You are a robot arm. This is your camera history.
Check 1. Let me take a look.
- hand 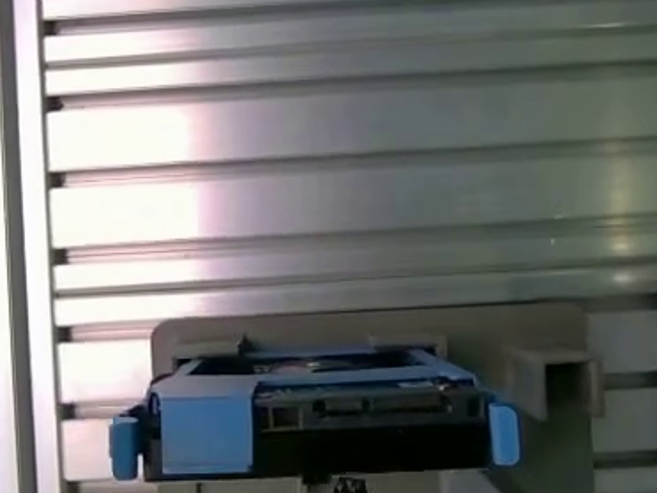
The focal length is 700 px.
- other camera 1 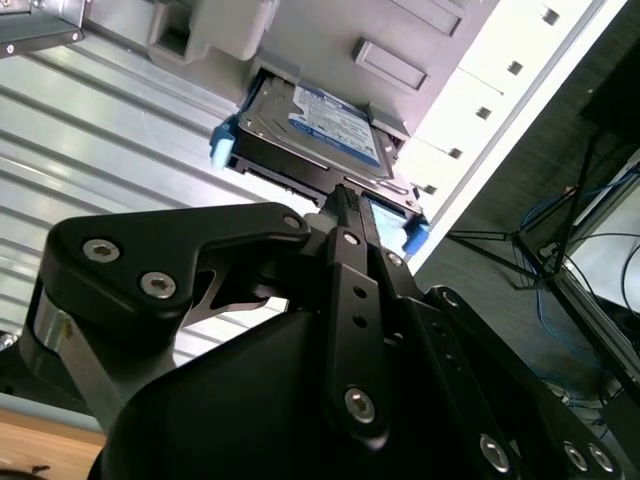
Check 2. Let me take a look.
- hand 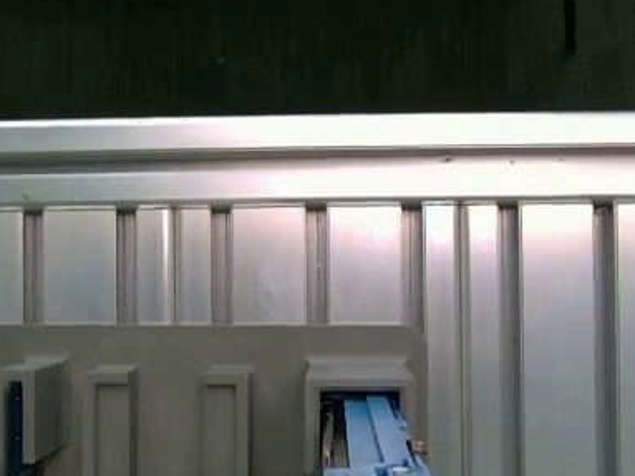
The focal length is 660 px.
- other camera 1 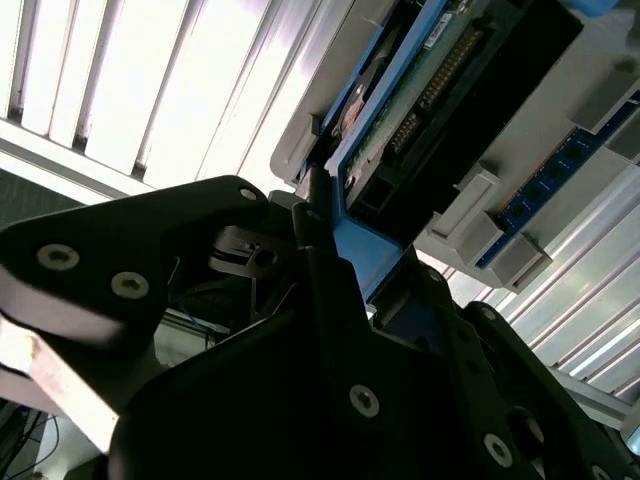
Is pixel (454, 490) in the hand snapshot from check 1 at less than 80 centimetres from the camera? yes
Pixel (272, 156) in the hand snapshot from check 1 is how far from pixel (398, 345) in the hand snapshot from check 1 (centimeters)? about 11.4 centimetres
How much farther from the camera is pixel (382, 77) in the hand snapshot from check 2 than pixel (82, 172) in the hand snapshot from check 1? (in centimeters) 75.1 centimetres
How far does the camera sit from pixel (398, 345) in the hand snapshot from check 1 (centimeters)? about 32.8 centimetres
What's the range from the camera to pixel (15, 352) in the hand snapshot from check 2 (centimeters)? about 26.6 centimetres
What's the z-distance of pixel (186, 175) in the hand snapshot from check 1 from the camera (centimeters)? about 35.6 centimetres
